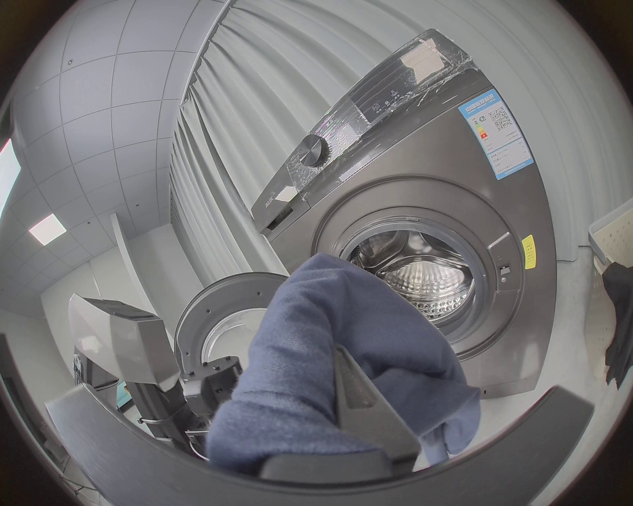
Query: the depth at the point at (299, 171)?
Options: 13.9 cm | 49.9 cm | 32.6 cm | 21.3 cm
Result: 32.6 cm
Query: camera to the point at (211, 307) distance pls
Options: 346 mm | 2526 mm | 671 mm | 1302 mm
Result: 346 mm
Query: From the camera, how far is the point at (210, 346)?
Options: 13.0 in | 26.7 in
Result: 13.0 in
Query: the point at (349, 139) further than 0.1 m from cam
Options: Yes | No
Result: Yes
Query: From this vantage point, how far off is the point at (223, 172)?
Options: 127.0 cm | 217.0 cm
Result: 127.0 cm
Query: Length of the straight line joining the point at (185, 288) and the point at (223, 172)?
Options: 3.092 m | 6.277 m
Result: 3.092 m
